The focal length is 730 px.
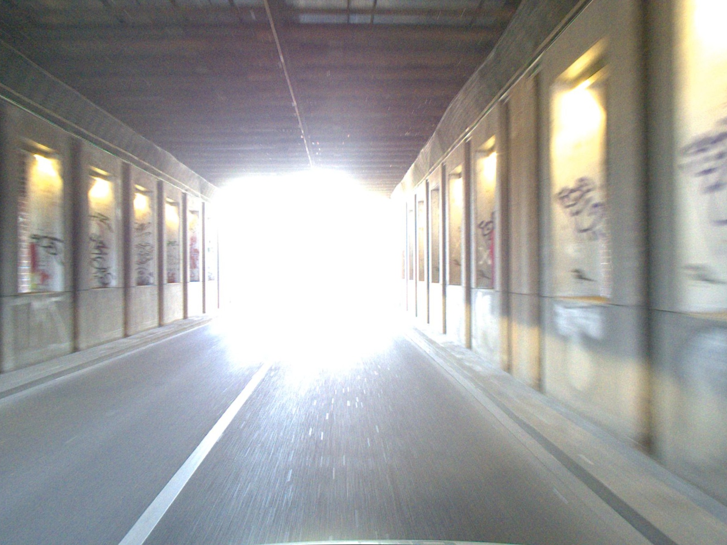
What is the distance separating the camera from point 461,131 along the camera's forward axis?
49.1ft

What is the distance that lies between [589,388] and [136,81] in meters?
9.39

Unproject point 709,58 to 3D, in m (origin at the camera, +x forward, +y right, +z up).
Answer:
(5.17, 2.44, 1.44)

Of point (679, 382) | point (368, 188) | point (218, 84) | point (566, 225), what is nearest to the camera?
point (679, 382)

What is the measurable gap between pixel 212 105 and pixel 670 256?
1037cm

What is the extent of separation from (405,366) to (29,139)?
22.6 feet

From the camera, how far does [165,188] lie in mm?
20146

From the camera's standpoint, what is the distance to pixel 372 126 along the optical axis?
16.3m

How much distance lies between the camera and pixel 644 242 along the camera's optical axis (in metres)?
6.23

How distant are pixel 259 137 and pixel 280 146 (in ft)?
2.62

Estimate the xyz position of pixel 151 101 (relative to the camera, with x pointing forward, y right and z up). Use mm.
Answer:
(14035, -4075, 3124)

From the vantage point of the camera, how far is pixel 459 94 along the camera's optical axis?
44.1 feet

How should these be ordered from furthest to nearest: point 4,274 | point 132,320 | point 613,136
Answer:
point 132,320 > point 4,274 > point 613,136

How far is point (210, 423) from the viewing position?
726 cm

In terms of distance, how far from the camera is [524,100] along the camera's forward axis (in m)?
9.57

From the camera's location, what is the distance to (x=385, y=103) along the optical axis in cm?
1427

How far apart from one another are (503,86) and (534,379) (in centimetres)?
444

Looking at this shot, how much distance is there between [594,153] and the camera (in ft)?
27.2

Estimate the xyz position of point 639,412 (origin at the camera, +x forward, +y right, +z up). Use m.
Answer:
(6.21, 2.33, -1.13)

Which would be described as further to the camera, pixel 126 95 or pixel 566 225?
pixel 126 95

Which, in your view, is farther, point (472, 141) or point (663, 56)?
point (472, 141)

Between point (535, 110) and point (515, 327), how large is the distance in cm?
281

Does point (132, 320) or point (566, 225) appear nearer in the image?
point (566, 225)
